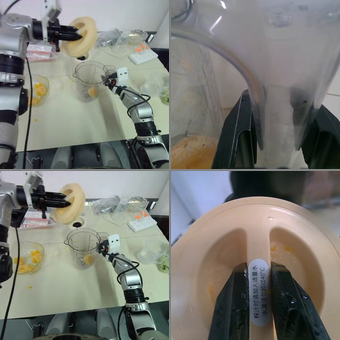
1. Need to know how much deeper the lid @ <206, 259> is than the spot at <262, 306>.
0.8 inches
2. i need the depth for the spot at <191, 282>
3.7 inches
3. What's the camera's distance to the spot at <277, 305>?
2.8 inches
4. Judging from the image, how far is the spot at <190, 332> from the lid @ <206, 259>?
1.9 inches
